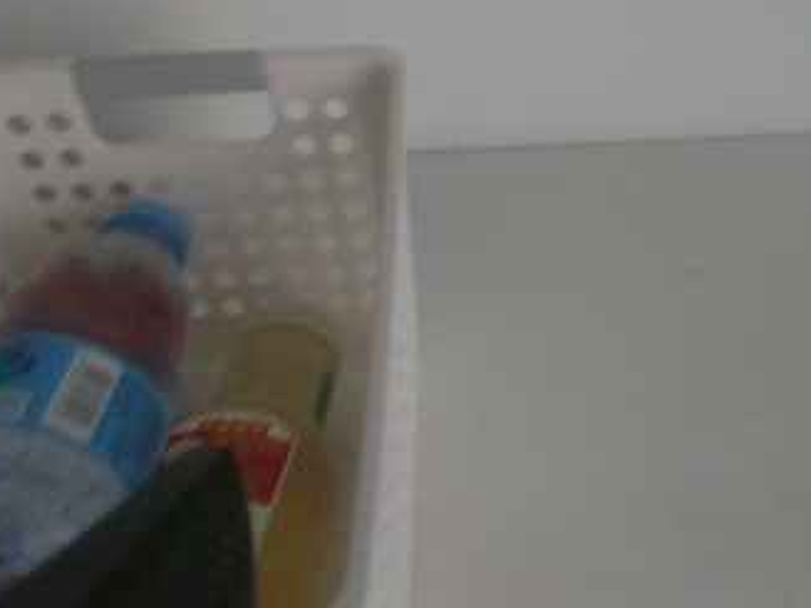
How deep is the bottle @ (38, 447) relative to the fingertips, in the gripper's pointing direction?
The axial distance from the jaws to the bottle @ (38, 447) is 17.7 cm.
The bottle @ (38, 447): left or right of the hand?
Relative to the end effector, the bottle @ (38, 447) falls on the left.
